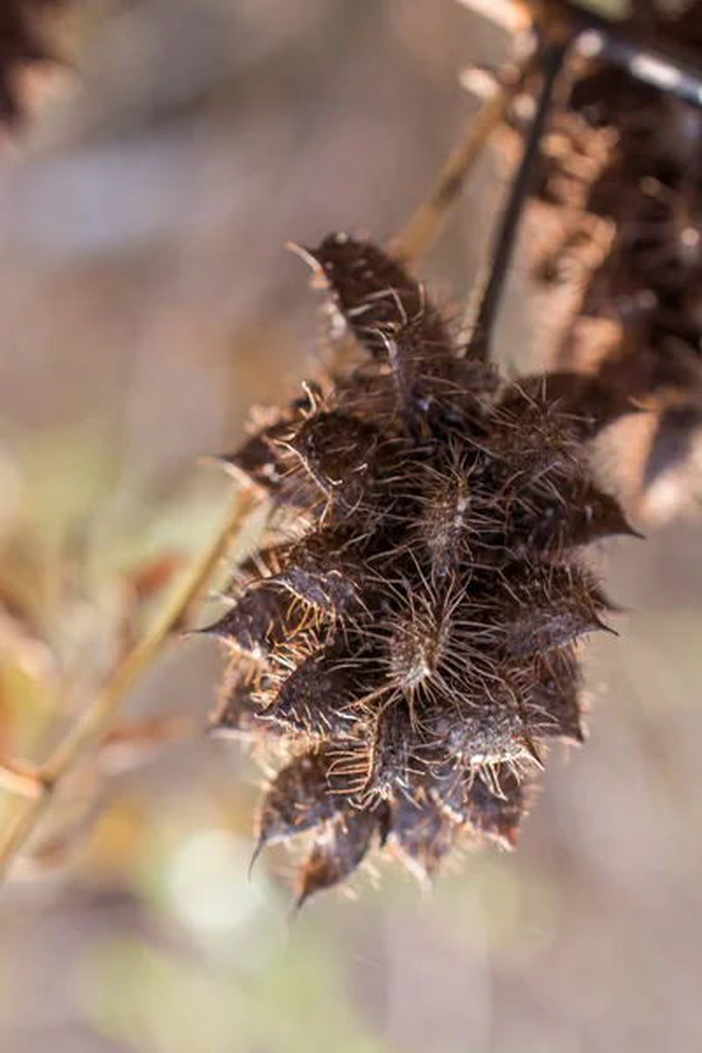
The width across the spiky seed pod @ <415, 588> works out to 0.9 in.
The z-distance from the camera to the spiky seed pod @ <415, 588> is 3.8 in.
